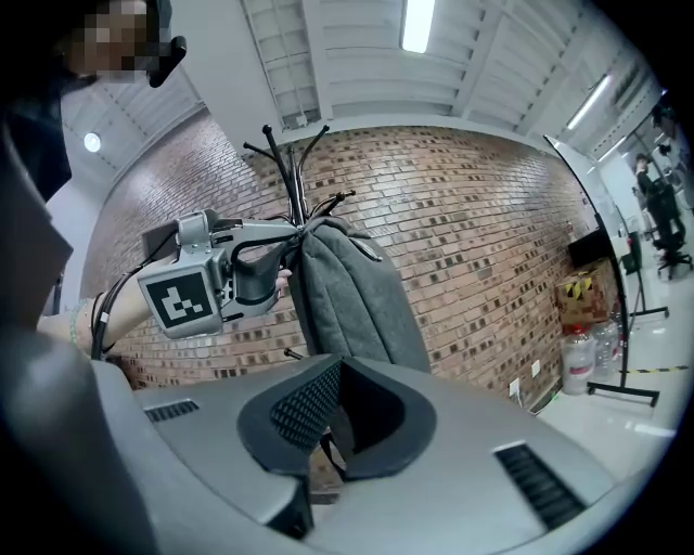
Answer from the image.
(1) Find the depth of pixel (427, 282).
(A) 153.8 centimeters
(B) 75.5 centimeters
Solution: (B) 75.5 centimeters
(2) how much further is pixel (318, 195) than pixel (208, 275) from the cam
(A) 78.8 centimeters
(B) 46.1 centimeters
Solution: (A) 78.8 centimeters
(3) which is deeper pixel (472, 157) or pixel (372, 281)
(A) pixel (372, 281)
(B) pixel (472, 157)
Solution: (B) pixel (472, 157)
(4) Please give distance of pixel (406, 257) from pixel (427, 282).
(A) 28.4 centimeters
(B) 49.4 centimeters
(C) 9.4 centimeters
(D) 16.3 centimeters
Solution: (D) 16.3 centimeters
